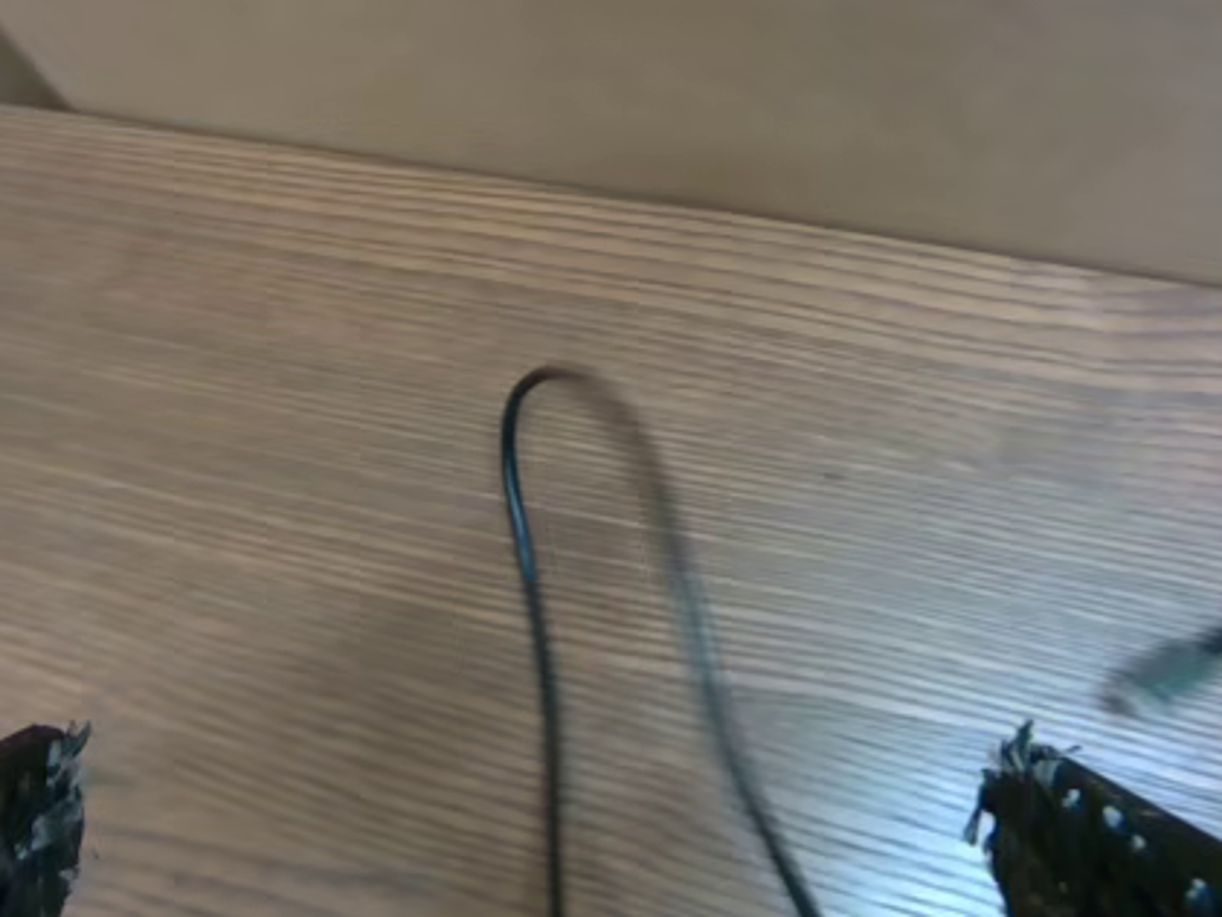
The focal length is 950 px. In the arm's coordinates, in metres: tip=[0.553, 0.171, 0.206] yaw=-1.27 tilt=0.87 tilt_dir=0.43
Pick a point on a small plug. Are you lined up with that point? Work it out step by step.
Small plug: pixel (1174, 668)
Spot straight below the gripper: (644, 833)
Error right in the image: about 0.160 m
Error up in the image: about 0.047 m
Image right, in the arm's axes = (cos(yaw), sin(yaw)) = (cos(-1.27), sin(-1.27)) = (0.296, -0.955)
Image up, in the arm's axes = (-sin(yaw), cos(yaw)) = (0.955, 0.296)
Move = error right * image right + error up * image up = 0.160 * (0.296, -0.955) + 0.047 * (0.955, 0.296) = (0.092, -0.139) m
Goal = tip + move = (0.553, 0.171) + (0.092, -0.139) = (0.645, 0.032) m
Length of the move = sqrt(0.092^2 + (-0.139)^2) = 0.167 m
Lined up (within 0.02 m)? 0.167 >= 0.02, so no
